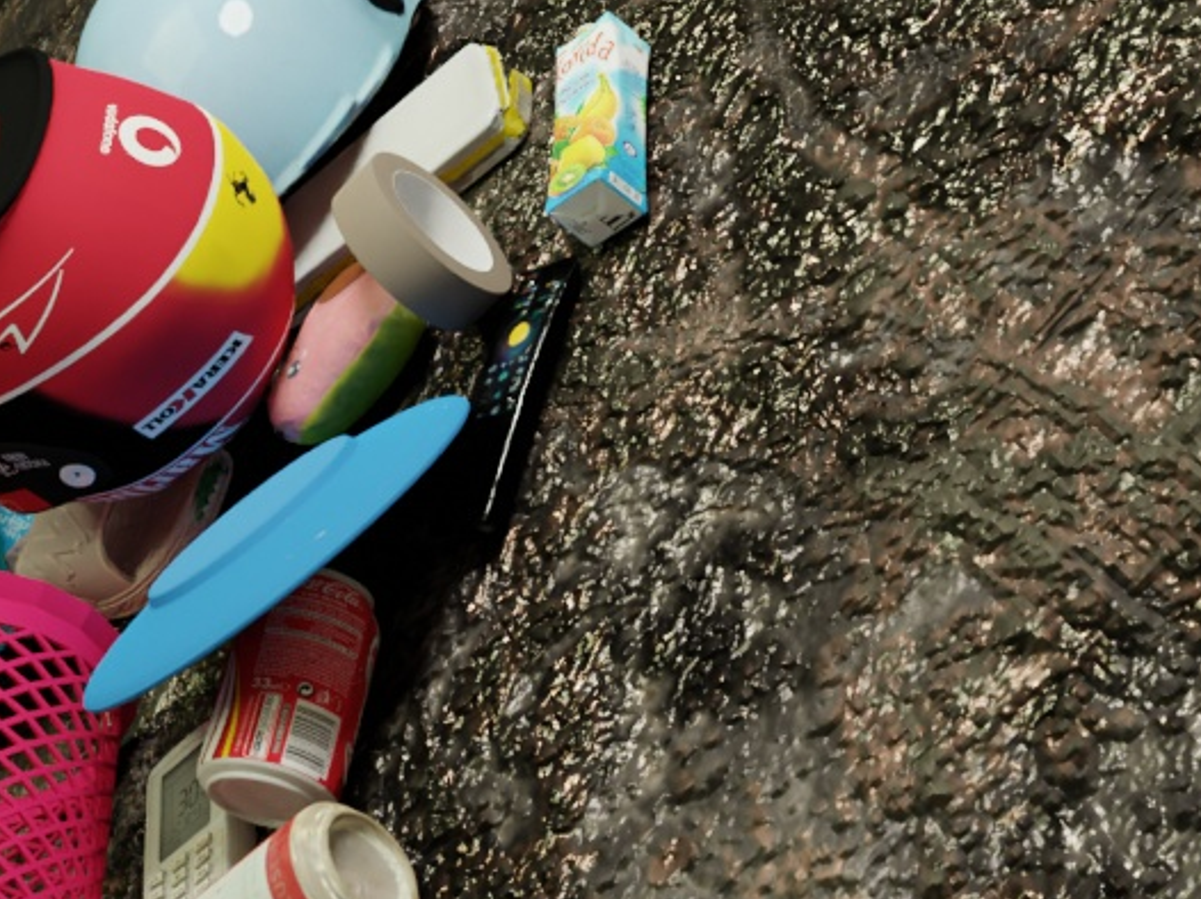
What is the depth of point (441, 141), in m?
1.144
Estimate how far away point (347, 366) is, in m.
1.051
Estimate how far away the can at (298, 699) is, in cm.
92.9
